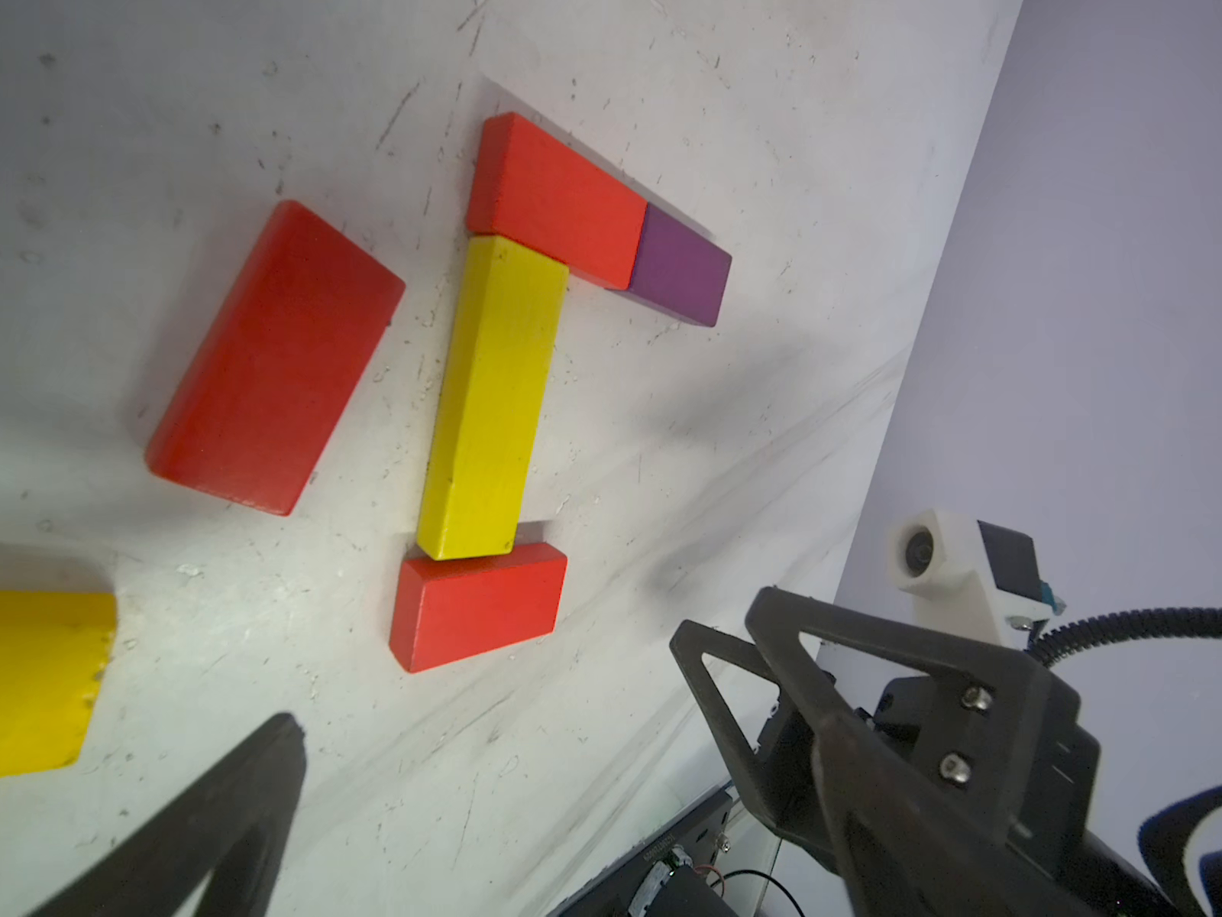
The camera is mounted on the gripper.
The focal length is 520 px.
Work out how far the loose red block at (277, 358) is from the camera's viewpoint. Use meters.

0.112 meters

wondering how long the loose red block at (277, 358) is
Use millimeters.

60 millimeters

